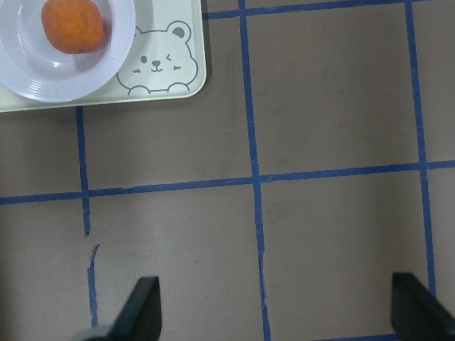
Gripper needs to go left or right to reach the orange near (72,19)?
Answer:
Left.
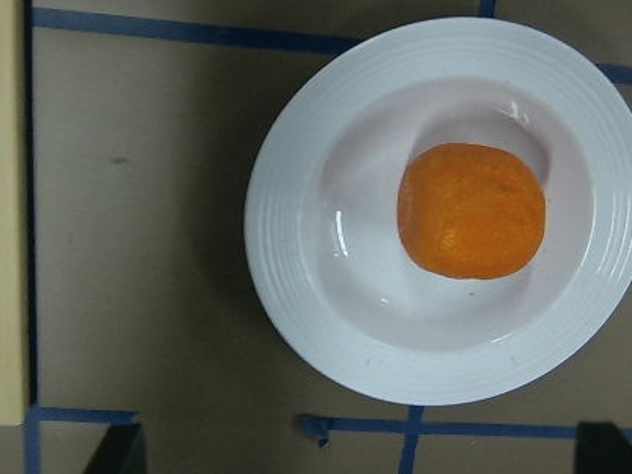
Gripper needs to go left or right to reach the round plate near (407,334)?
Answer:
Right.
